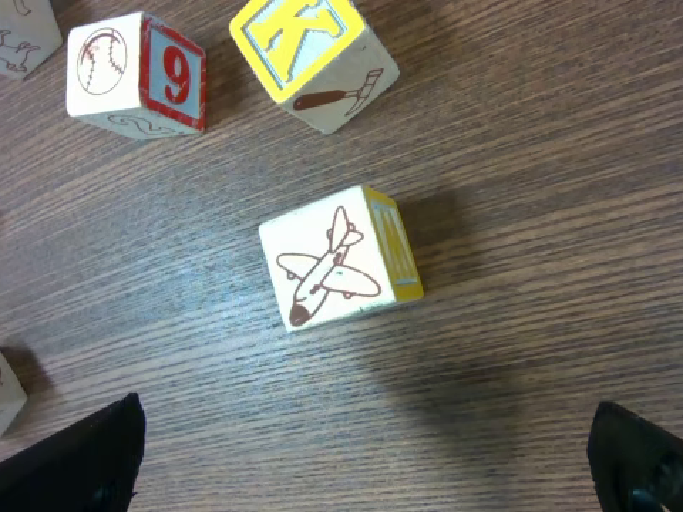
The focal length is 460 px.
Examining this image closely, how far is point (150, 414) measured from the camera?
0.175m

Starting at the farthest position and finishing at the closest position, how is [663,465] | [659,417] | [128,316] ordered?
[128,316]
[659,417]
[663,465]

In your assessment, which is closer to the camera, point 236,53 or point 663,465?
point 663,465

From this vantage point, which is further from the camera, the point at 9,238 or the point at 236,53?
the point at 9,238

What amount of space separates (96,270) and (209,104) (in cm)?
8.1

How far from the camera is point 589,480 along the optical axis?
11.6 cm

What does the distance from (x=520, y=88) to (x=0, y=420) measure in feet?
0.768

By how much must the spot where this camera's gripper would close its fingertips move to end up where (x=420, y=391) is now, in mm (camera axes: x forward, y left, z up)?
(40, -18, -5)

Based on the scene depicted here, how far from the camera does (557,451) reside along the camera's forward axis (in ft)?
0.392

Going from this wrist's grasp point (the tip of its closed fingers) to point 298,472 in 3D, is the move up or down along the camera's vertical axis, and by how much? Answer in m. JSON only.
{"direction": "down", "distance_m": 0.036}

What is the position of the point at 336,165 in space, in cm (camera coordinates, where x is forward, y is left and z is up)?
(14.7, 0.1, 2.9)

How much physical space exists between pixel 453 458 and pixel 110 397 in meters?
0.132

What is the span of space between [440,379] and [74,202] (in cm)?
16.0

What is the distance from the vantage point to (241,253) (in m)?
0.160

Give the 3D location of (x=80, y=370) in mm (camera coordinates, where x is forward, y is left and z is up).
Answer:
(190, 104, -46)

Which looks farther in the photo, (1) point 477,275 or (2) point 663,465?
(1) point 477,275

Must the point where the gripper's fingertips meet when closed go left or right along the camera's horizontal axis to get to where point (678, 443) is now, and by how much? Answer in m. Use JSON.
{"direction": "right", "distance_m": 0.049}

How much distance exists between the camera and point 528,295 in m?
0.123

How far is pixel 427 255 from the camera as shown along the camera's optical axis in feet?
0.442

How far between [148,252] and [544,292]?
0.138m

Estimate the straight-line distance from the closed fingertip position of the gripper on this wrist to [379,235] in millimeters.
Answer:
43

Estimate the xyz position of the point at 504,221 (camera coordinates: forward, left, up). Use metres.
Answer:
(0.126, -0.046, 0.010)

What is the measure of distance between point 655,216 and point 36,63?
23.8cm

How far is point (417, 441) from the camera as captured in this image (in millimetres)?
135

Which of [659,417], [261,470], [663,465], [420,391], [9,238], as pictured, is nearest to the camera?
[663,465]

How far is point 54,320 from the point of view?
0.196 metres

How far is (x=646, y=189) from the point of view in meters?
0.112
